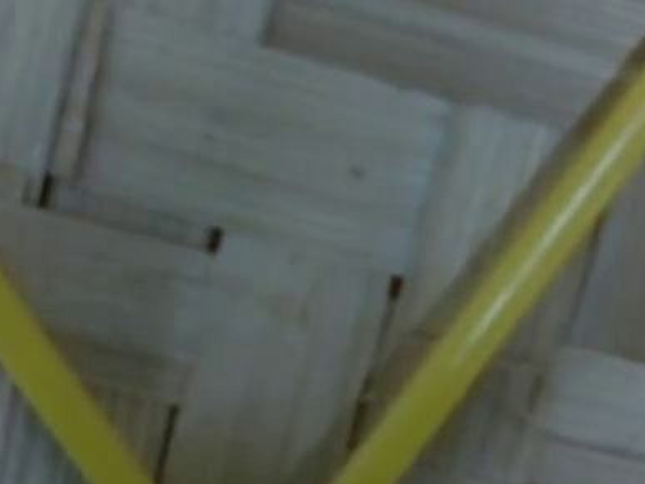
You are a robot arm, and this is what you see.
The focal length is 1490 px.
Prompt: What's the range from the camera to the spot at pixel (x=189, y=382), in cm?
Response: 12.3

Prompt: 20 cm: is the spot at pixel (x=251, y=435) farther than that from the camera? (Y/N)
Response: N.

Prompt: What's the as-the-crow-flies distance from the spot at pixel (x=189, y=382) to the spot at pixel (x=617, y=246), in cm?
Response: 3.6

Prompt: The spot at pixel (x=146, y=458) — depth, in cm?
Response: 12.4

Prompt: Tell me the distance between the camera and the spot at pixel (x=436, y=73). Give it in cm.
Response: 11.8

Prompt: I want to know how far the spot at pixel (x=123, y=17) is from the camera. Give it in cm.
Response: 11.8

